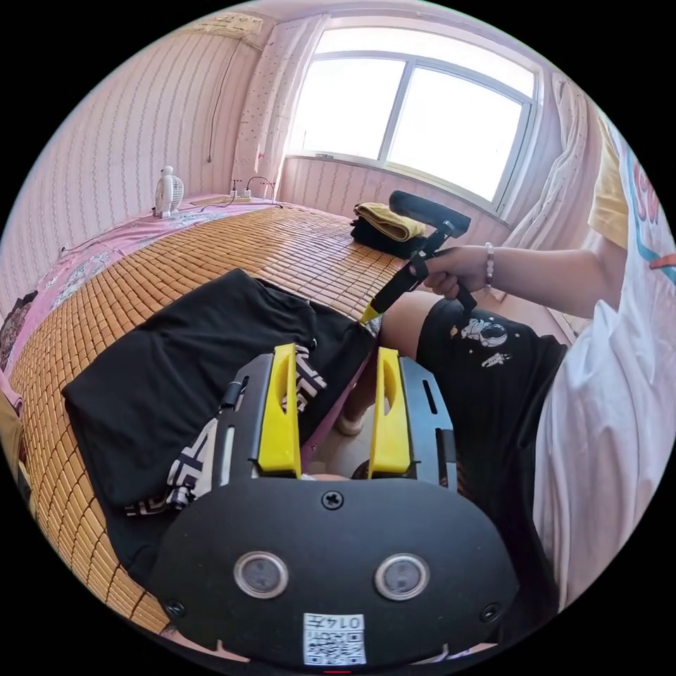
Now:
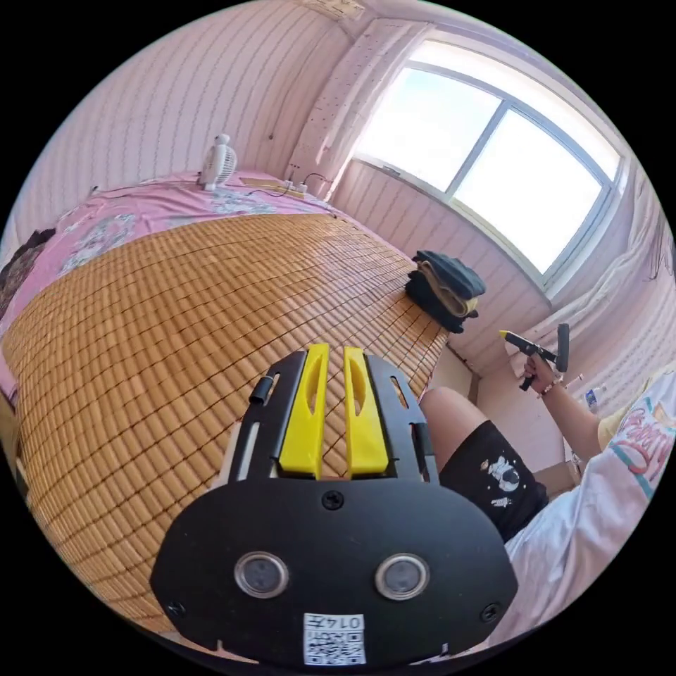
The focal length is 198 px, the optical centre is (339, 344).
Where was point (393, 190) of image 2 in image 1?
[331, 172]
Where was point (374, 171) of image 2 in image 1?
[309, 161]
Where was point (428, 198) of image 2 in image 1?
[363, 169]
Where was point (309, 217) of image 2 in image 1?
[257, 212]
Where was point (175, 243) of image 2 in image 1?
[146, 254]
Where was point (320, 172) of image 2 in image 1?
[259, 175]
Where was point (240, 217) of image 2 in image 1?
[197, 226]
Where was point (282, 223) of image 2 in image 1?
[233, 221]
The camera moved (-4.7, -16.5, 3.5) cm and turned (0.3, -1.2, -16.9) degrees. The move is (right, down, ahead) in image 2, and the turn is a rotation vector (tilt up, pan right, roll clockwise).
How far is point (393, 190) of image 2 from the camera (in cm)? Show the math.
Same point in image 1: (331, 172)
Lens distortion: too large to triangulate
Depth ≈ 115.9 cm
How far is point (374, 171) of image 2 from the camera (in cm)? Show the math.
Same point in image 1: (309, 161)
Lens distortion: too large to triangulate
Depth ≈ 114.5 cm
